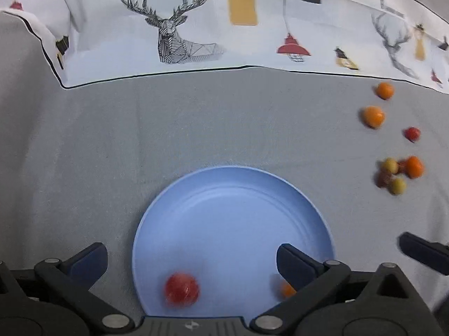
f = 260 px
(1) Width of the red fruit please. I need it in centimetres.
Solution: 3.2
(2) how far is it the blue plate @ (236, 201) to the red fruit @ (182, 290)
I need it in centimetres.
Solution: 11.3
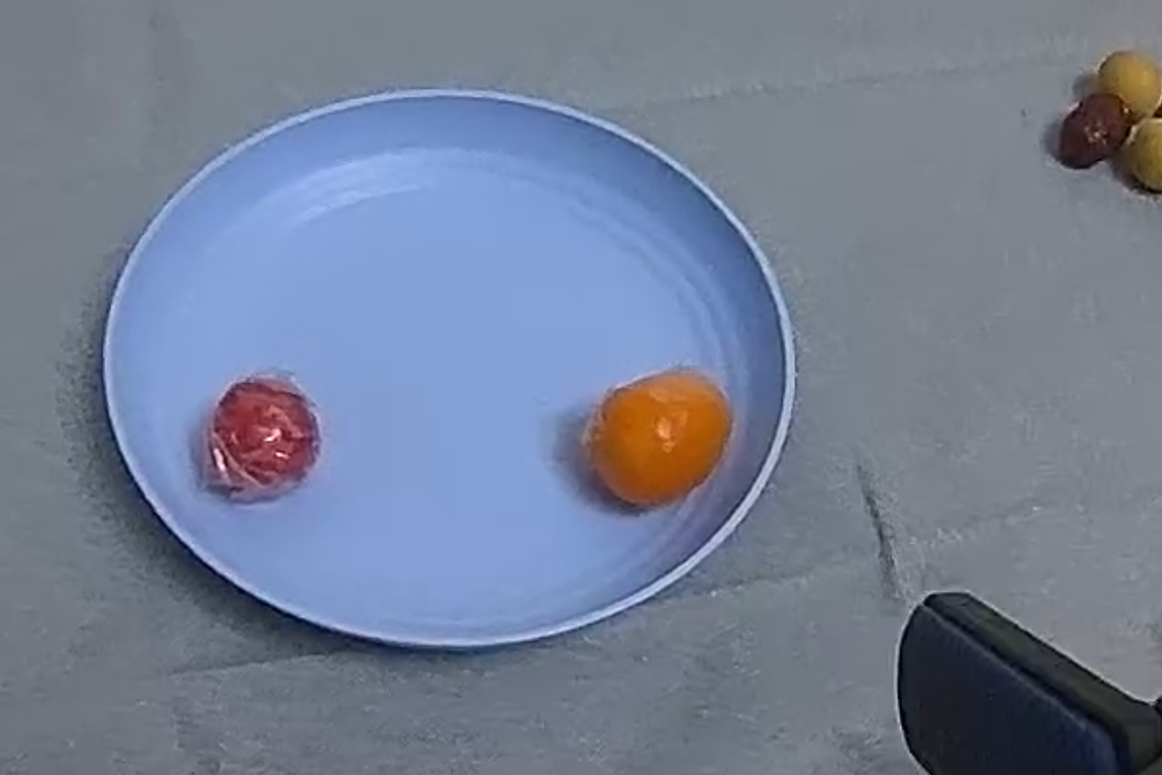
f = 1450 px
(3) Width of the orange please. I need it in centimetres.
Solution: 4.1
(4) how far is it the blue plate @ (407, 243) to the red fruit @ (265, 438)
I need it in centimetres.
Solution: 9.4
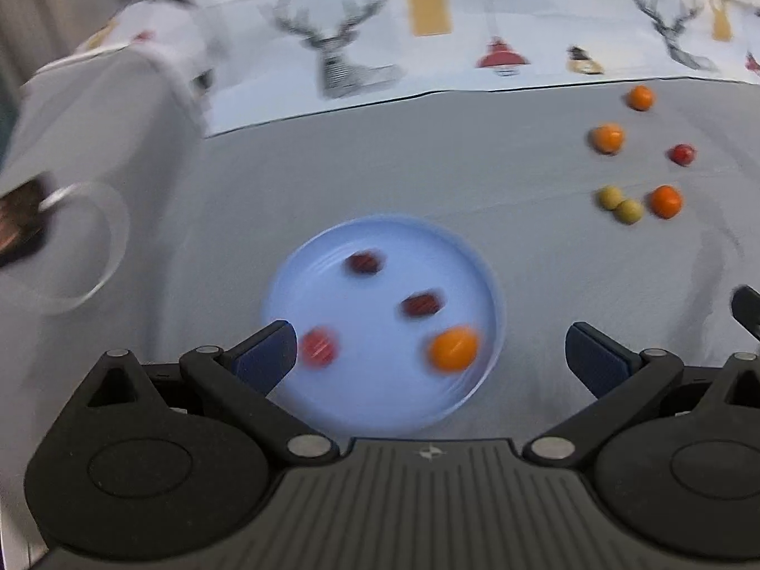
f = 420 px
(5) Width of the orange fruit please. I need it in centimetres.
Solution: 4.1
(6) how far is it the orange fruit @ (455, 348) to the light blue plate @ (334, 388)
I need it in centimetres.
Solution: 10.2
